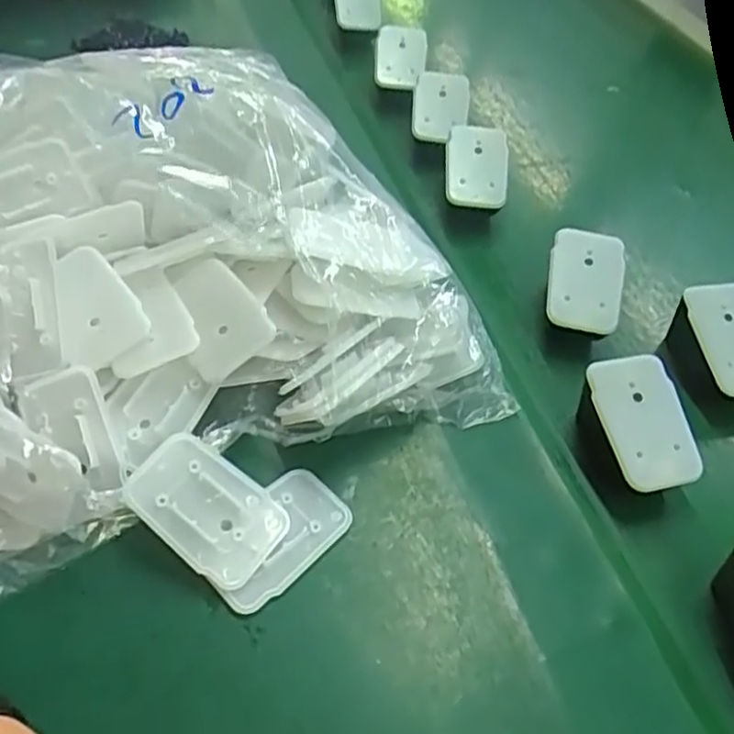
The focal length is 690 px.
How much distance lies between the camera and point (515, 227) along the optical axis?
47.0 cm

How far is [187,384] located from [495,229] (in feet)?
0.813

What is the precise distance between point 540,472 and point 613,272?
13.4cm

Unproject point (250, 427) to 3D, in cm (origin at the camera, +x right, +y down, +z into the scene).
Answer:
(-5.8, 3.0, 34.4)

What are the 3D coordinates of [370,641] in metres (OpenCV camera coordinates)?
(0.001, 0.117, 0.294)

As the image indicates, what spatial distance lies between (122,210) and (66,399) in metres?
0.104

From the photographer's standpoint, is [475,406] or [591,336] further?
[591,336]

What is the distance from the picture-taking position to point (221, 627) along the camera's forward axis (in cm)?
29.6

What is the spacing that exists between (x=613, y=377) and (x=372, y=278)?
0.131 metres

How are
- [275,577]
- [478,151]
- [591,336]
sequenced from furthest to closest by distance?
[478,151], [591,336], [275,577]

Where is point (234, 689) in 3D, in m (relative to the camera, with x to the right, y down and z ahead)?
(-0.054, 0.132, 0.282)

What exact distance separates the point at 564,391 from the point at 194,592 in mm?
232

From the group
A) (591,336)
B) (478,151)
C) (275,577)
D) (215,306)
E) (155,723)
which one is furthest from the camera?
(478,151)

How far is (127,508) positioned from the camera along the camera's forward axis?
313 millimetres

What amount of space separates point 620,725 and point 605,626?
40 mm

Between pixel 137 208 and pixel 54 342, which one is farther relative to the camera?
pixel 137 208

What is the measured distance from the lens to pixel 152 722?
27.4 centimetres

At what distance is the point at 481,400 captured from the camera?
365 millimetres

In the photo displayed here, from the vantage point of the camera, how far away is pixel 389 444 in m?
0.356

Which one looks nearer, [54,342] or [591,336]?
[54,342]

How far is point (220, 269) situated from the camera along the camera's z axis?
351mm

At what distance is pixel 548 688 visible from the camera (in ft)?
0.953

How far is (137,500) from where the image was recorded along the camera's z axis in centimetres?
30.6
